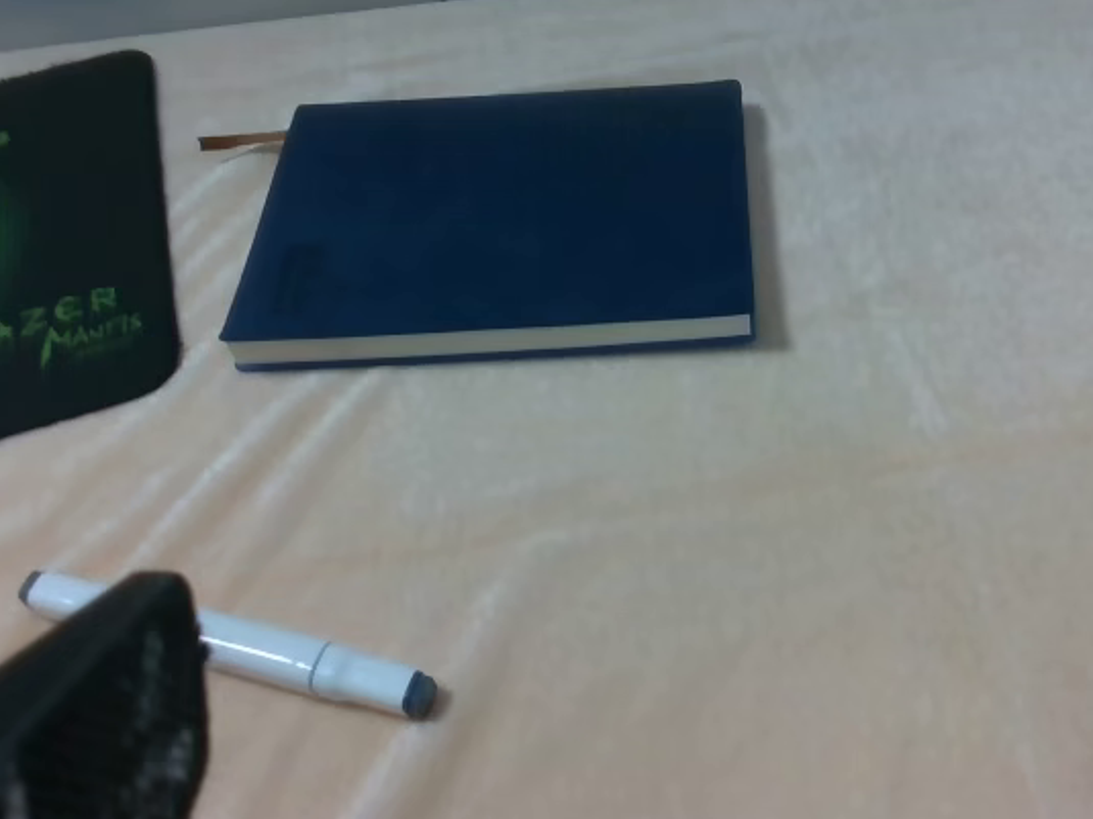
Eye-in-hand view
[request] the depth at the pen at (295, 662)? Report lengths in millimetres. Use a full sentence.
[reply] Relative to the camera, the pen at (295, 662) sits at a depth of 393 mm.
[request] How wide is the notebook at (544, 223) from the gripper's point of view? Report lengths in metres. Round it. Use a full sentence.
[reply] The physical width of the notebook at (544, 223) comes out to 0.21 m.
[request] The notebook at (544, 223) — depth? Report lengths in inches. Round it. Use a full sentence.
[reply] The notebook at (544, 223) sits 21 in from the camera.
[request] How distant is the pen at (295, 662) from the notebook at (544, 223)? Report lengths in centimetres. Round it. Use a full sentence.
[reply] The distance separating the notebook at (544, 223) and the pen at (295, 662) is roughly 21 cm.
